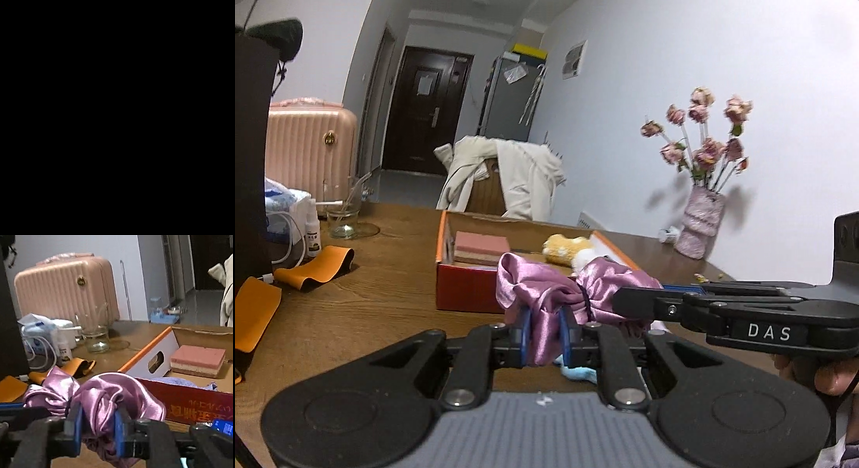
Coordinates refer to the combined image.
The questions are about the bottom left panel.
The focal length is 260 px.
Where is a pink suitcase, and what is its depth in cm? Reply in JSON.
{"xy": [68, 290], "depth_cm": 74.0}
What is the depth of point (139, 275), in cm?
291.2
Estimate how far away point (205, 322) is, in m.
2.98
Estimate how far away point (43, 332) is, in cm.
68.5
